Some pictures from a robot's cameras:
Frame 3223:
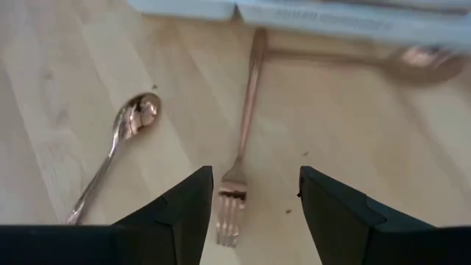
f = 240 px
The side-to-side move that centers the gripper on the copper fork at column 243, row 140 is 0.5cm left.
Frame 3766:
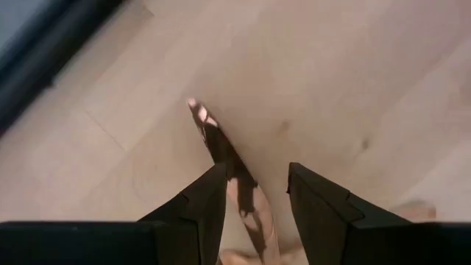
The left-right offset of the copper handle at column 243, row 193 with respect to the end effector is 0.7cm left.
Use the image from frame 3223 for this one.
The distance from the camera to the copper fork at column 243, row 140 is 21.7cm.
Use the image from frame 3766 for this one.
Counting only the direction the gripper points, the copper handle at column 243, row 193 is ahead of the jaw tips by 3.2cm.
